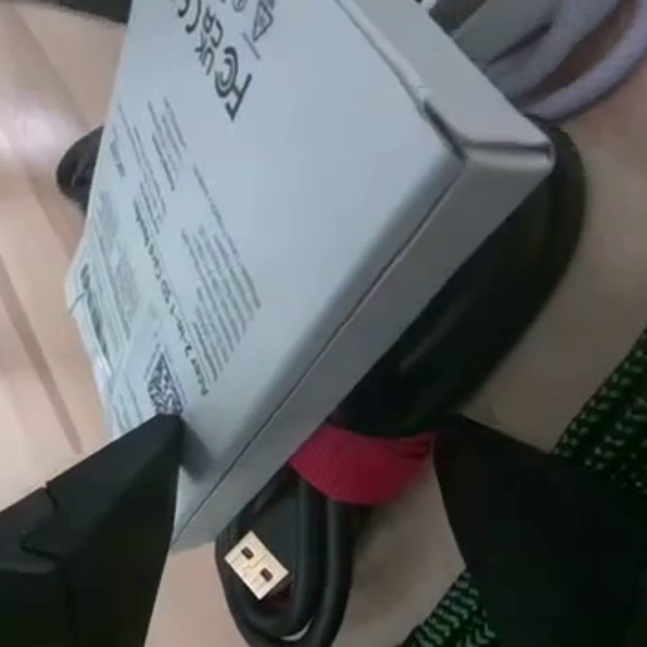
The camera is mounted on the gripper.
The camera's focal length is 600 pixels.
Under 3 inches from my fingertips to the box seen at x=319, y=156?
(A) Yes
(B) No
A
